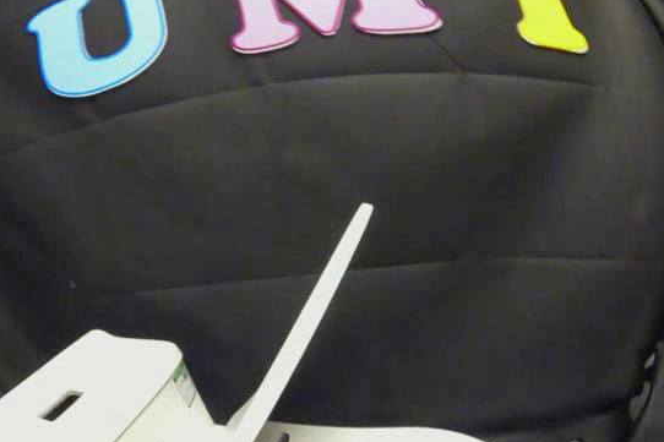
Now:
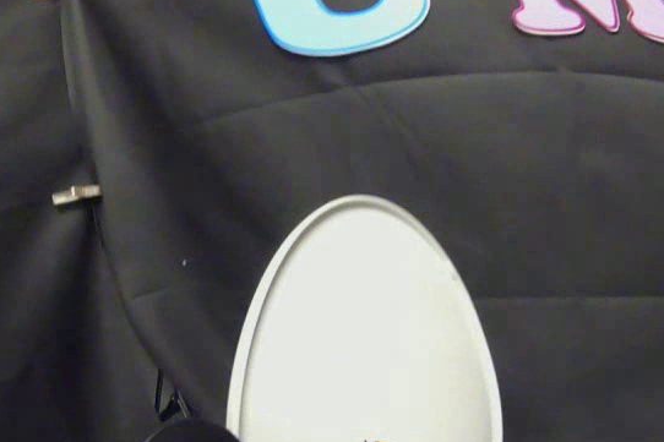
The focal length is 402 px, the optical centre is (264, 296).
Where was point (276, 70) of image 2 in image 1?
[48, 110]
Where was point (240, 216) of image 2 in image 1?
[27, 235]
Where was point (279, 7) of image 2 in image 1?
[55, 55]
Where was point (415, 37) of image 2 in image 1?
[148, 73]
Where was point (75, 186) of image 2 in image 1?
out of view
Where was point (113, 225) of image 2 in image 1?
out of view
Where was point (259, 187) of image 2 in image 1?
[37, 210]
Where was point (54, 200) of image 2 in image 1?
out of view
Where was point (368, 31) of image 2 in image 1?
[114, 72]
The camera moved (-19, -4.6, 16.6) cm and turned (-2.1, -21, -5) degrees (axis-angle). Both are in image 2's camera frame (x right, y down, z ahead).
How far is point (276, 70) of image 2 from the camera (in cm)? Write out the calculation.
Same point in image 1: (48, 110)
Lens distortion: too large to triangulate
Depth: about 67.8 cm
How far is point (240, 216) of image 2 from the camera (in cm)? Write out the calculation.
Same point in image 1: (27, 235)
Lens distortion: too large to triangulate
Depth: about 91.6 cm
